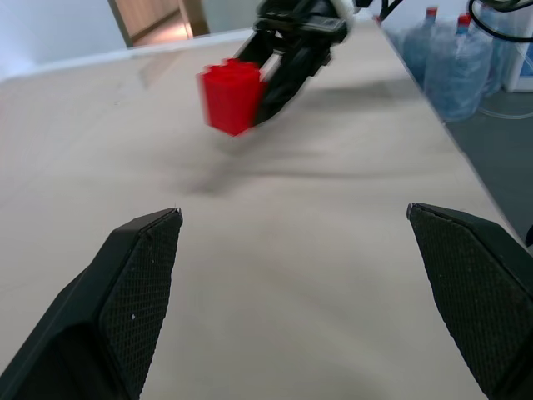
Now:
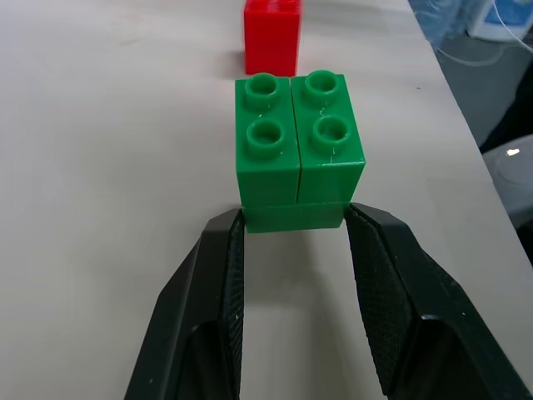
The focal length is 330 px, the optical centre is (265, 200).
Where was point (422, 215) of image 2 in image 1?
hidden
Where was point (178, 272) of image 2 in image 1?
on the gripper
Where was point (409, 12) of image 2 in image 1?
[433, 120]
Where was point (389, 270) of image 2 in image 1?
on the gripper
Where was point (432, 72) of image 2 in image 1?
[467, 182]
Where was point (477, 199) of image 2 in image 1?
out of view
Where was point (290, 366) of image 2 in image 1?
out of view
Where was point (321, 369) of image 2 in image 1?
out of view
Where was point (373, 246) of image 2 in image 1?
on the gripper
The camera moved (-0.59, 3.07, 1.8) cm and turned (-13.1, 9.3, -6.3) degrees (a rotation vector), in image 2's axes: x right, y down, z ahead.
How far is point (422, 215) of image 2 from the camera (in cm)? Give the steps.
Match in image 1: hidden, so can't triangulate
Depth by eye ≈ 12.9 cm
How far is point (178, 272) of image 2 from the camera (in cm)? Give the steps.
Match in image 1: it moves with the camera, so can't triangulate
Depth by eye ≈ 7.5 cm
